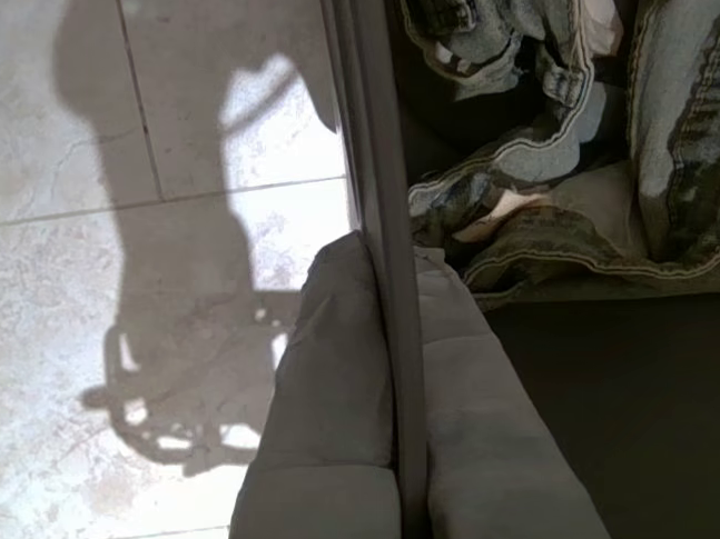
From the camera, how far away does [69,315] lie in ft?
1.985

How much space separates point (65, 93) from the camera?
0.545 metres

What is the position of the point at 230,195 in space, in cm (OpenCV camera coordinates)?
(-10.4, -5.9, 56.9)

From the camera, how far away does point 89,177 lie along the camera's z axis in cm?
56.5

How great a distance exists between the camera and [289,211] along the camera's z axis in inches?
22.56

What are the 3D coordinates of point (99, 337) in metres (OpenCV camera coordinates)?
(-0.228, 0.059, 0.612)

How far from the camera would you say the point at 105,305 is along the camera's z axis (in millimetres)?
601

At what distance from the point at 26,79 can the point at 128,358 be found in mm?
242

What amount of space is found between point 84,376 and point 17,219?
0.148 m

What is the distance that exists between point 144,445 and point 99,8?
1.227 feet

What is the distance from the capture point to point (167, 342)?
2.007ft

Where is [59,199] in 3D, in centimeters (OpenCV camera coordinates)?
(-24.5, -5.7, 57.2)

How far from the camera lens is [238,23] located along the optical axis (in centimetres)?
52.7

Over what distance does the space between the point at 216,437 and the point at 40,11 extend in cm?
37.8

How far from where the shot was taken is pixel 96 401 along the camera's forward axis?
2.076 ft

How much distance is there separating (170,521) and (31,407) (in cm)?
17.0

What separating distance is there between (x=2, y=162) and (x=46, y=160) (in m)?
0.036

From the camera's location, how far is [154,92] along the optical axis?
0.543 meters
